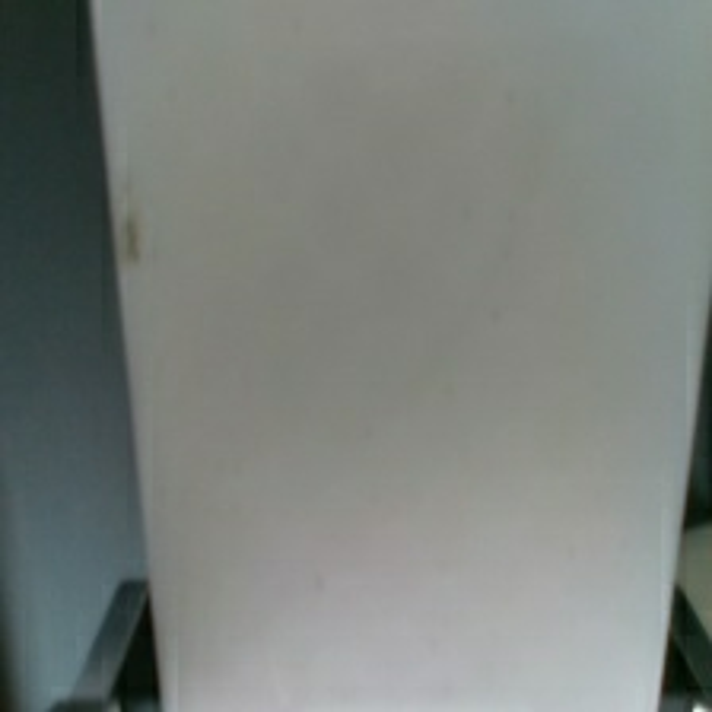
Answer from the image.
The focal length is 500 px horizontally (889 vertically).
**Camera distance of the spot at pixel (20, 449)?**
200 mm

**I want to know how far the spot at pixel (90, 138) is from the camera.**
182 mm

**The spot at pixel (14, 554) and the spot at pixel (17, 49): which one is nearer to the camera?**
the spot at pixel (17, 49)

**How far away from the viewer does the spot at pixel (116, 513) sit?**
208 mm

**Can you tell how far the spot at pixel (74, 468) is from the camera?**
203 mm

